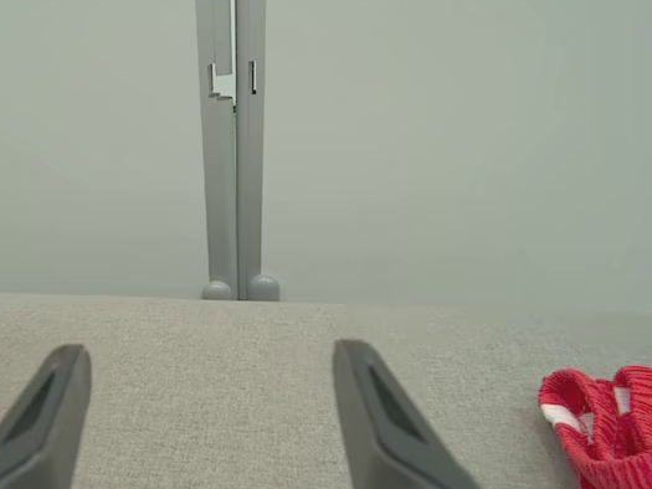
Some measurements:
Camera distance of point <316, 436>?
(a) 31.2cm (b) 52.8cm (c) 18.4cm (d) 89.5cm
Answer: (a)
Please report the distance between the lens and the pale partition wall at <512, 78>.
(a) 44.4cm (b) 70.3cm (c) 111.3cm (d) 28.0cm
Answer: (b)
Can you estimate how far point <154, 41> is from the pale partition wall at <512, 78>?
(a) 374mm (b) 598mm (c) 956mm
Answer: (a)
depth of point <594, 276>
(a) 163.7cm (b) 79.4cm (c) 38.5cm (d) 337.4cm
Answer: (b)
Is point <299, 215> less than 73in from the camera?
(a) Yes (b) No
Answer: (a)
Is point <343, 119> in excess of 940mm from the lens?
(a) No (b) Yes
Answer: (a)
